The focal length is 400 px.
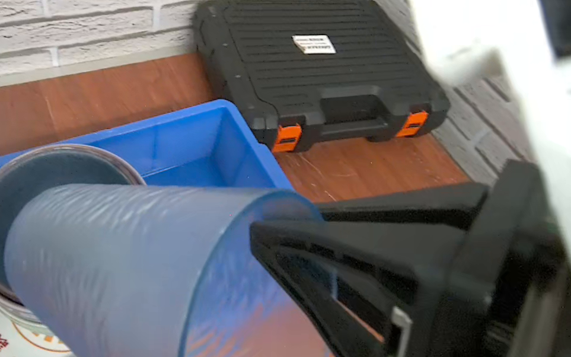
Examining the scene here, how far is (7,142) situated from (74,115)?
0.312 ft

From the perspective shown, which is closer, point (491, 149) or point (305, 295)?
point (305, 295)

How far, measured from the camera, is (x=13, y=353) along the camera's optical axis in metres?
0.335

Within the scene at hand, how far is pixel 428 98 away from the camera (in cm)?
69.4

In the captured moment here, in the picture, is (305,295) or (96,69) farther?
(96,69)

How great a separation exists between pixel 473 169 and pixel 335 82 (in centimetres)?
32.2

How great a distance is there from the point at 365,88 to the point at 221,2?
0.895 feet

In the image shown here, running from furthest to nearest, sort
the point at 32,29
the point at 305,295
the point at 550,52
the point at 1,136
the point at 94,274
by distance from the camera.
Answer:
the point at 32,29
the point at 1,136
the point at 305,295
the point at 94,274
the point at 550,52

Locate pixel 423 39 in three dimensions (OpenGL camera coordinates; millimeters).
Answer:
(29, 29, -94)

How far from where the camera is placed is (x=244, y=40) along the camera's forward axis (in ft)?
2.041

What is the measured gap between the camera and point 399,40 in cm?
76.0

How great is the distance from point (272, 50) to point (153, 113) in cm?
20.7

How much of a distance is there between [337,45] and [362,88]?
0.092 meters

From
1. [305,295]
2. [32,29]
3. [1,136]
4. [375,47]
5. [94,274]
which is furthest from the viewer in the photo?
[375,47]

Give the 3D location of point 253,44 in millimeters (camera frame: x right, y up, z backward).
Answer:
(-54, 196, -624)

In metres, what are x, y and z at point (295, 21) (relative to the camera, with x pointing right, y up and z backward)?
(0.012, 0.253, -0.695)

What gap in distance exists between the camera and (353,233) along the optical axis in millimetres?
138

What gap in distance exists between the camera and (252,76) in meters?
0.582

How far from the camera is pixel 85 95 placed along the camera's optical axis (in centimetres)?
56.2

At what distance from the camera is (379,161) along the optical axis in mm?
689

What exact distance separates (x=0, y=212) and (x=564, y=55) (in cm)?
38.0

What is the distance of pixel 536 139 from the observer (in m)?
0.088
